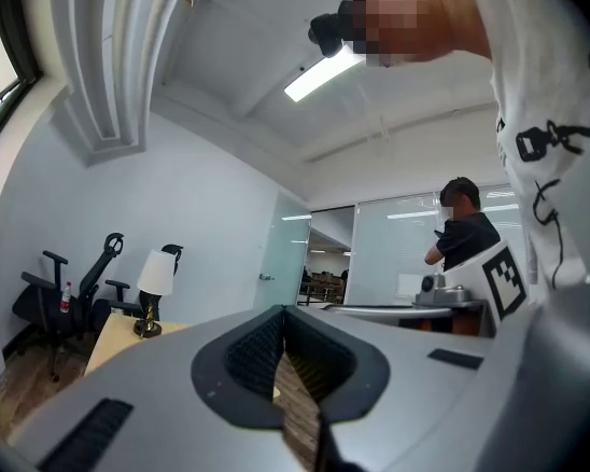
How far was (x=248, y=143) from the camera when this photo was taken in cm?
225.9

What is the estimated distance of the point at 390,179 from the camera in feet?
7.034

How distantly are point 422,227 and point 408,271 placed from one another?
539 mm

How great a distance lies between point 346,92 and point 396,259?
226.0 centimetres

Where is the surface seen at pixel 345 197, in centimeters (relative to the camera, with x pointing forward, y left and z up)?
(259.6, -83.2, 62.5)

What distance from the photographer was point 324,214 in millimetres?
3405

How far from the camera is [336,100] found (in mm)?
1846

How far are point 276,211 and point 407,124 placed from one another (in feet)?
8.194

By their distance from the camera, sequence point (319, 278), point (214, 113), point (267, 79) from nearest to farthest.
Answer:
point (267, 79), point (214, 113), point (319, 278)

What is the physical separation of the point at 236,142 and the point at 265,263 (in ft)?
6.117

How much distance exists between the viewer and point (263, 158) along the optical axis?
8.116 ft

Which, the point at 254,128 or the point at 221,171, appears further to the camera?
the point at 254,128

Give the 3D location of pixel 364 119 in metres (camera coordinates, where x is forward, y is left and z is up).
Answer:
(2.045, -1.091, 1.749)

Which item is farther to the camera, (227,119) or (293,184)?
(293,184)

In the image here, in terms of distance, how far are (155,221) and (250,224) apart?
3.820ft

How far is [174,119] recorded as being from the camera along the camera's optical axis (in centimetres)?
141.3

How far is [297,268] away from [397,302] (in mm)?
1579

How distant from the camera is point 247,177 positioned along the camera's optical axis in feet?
6.957

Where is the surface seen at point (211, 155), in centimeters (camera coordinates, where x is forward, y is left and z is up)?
(175.5, 104.8, 102.4)

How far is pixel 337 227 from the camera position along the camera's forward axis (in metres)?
3.801

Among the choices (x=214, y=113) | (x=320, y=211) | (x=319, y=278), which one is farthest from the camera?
(x=319, y=278)

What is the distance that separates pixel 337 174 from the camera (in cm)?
280.5

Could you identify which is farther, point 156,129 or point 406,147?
point 406,147
